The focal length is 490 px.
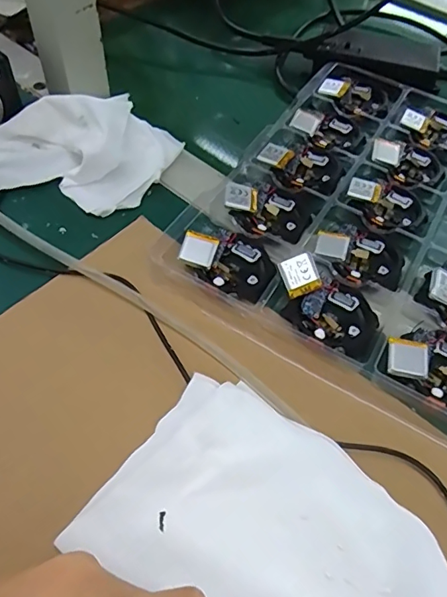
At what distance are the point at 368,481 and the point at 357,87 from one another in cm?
36.0

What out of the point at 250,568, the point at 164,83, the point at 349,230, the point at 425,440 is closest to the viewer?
the point at 250,568

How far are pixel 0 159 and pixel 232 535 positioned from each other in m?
0.29

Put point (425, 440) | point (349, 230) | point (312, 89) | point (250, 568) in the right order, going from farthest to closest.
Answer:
point (312, 89)
point (349, 230)
point (425, 440)
point (250, 568)

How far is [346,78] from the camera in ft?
1.47

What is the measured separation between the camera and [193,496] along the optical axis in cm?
23.3

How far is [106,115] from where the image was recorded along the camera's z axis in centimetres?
35.0

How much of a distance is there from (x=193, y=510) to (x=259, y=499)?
3.1cm

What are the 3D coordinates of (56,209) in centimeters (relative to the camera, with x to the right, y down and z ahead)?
(-11.9, -6.3, 34.8)

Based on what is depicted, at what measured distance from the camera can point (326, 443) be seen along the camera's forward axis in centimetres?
24.6

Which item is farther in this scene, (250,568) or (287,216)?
(287,216)

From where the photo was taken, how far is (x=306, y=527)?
226 millimetres

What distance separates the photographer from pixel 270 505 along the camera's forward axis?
0.23 meters

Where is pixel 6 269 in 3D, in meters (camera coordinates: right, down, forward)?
(-0.138, -0.018, 0.312)

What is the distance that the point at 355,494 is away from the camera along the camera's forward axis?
23.3 cm

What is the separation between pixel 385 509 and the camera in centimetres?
23.1

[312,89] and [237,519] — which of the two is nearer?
[237,519]

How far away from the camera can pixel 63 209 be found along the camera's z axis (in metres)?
0.35

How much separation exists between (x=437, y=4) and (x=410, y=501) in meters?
0.63

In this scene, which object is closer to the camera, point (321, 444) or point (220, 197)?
point (321, 444)

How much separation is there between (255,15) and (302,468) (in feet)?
2.02

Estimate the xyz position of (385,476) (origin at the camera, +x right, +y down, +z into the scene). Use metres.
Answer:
(0.080, 0.088, 0.241)

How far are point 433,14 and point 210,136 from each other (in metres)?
0.32
